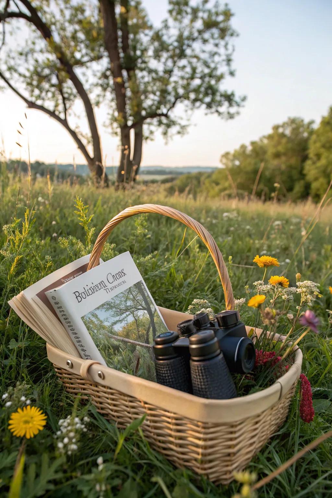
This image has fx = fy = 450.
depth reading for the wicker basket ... 24.6 inches
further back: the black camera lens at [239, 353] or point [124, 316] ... Point [124, 316]
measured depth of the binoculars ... 25.2 inches
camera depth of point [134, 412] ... 27.0 inches
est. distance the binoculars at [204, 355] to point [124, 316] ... 11.3 inches
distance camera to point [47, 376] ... 34.2 inches
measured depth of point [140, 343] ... 33.6 inches
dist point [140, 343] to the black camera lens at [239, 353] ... 9.3 inches
